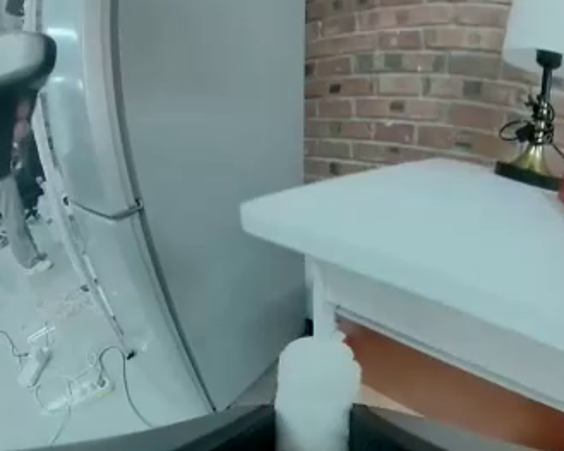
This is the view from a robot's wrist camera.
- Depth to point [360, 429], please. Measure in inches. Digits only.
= 2.8
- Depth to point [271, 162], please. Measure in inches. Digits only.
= 25.5
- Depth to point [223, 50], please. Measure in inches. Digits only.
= 19.0
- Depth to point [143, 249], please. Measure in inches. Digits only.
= 18.3
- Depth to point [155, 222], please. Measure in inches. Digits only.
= 18.4
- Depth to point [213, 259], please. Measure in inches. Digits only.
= 23.0
